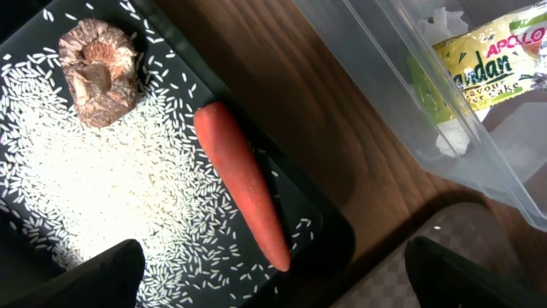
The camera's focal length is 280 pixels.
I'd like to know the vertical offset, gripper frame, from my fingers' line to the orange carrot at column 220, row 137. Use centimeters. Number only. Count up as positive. 0.2
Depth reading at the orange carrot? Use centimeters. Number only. 18.2
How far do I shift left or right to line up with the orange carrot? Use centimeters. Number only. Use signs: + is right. -3.5
